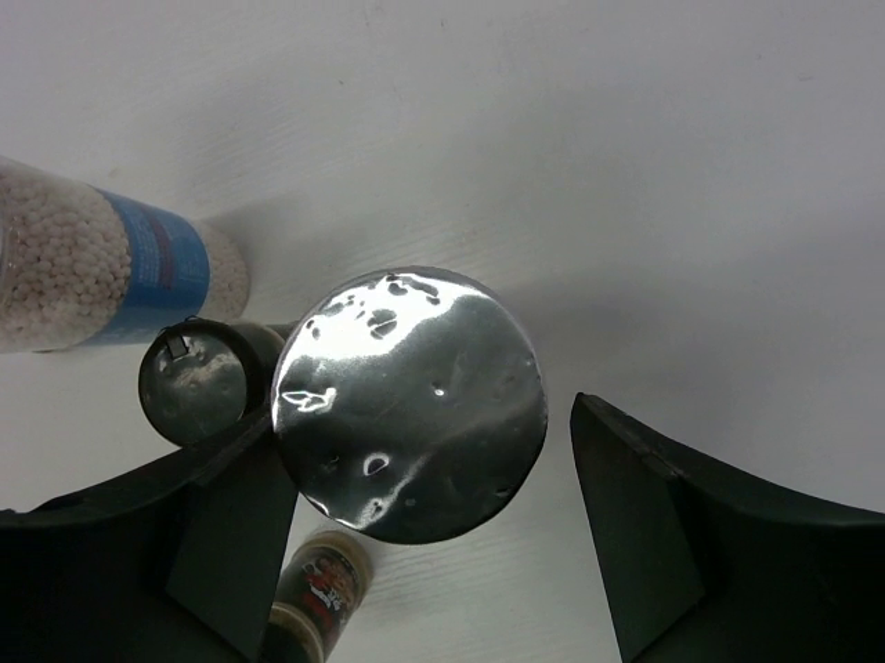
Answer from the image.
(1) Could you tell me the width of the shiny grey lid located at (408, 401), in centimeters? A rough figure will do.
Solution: Approx. 6 centimeters
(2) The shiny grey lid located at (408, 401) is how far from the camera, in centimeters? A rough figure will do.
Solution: Approx. 11 centimeters
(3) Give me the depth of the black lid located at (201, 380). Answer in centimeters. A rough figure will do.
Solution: Approx. 16 centimeters
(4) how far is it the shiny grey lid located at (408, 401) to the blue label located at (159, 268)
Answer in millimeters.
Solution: Approx. 138 millimeters
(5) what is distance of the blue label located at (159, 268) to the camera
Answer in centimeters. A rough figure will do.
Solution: Approx. 20 centimeters
